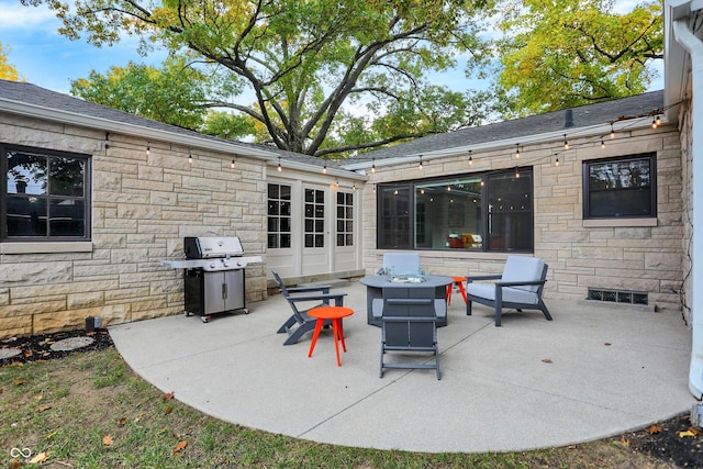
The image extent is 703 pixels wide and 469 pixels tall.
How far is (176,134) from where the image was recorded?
17.8 feet

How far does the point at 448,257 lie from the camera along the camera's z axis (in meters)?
7.93

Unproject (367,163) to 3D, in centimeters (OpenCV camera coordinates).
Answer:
(42, -187, 910)

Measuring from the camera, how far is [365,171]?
9312 millimetres

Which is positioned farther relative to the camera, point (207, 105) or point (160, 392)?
point (207, 105)

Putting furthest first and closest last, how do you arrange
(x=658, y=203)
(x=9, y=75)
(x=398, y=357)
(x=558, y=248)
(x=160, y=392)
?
(x=9, y=75)
(x=558, y=248)
(x=658, y=203)
(x=398, y=357)
(x=160, y=392)

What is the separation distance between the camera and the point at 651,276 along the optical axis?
559 centimetres

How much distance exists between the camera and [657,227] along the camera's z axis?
552cm

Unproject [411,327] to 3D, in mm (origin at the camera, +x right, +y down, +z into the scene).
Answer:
(555, 866, 3225)

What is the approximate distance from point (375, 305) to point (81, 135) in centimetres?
457

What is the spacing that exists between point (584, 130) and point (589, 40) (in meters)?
7.73

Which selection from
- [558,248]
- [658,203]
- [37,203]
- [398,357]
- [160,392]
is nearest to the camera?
[160,392]

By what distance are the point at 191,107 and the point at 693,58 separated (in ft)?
50.1

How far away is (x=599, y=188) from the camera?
20.1 feet

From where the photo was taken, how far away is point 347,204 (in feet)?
29.6

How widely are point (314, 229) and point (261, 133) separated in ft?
44.8

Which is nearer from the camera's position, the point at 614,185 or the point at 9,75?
the point at 614,185

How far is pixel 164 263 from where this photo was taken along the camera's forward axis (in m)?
5.14

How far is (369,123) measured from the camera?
60.3ft

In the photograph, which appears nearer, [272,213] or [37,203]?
[37,203]

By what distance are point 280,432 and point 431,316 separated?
1.60 meters

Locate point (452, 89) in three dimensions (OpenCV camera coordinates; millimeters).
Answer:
(4708, -6792, 16281)

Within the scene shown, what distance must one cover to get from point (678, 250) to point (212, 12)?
43.5 feet
